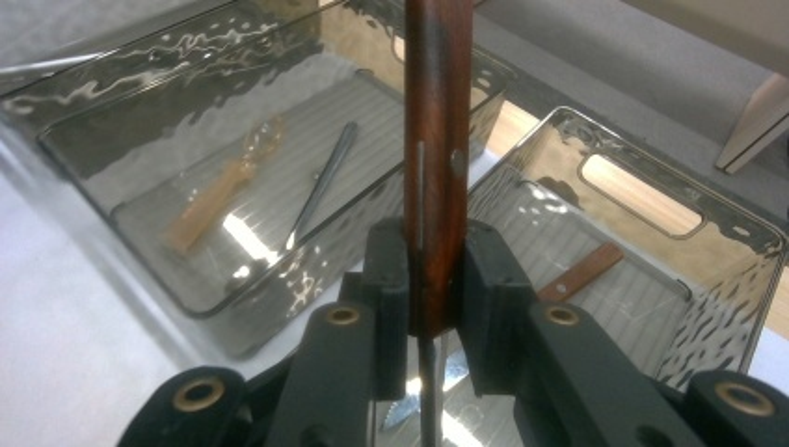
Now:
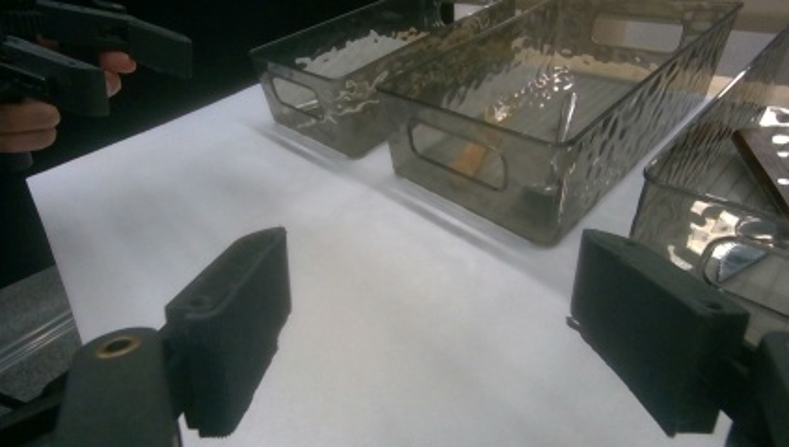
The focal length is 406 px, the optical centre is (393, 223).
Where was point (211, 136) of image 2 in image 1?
out of view
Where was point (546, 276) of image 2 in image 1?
hidden
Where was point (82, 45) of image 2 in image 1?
out of view
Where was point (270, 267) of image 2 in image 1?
on the gripper
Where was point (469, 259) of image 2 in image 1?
[149, 371]
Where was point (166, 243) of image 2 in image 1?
out of view
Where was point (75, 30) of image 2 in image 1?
out of view
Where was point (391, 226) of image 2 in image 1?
[75, 307]
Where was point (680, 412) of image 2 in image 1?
on the gripper
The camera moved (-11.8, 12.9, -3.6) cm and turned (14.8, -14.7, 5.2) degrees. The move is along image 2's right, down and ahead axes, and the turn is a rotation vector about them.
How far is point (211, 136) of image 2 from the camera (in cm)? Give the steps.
Match in image 1: out of view, so can't triangulate
Depth ≈ 45.2 cm
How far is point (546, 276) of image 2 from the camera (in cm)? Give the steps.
Match in image 1: hidden, so can't triangulate
Depth ≈ 24.1 cm
